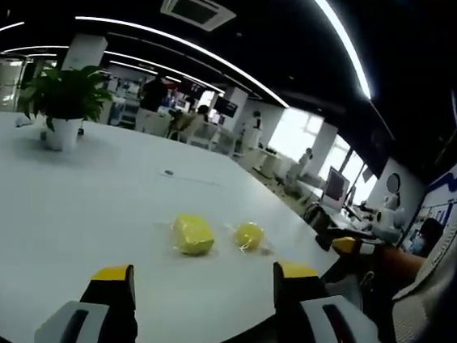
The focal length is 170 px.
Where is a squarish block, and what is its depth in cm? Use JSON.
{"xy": [193, 235], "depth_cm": 35.9}
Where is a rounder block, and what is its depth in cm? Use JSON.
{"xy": [249, 235], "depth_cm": 44.8}
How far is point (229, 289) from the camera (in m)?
0.303
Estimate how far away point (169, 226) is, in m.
0.412
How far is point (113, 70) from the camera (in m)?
4.277
